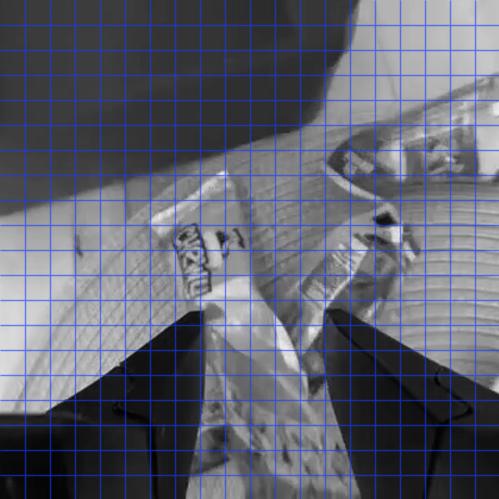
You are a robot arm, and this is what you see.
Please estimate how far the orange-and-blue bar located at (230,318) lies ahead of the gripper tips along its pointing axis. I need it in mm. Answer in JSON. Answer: {"result_mm": 37}
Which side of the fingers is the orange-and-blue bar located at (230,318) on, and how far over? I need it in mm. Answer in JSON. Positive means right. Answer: {"right_mm": -9}
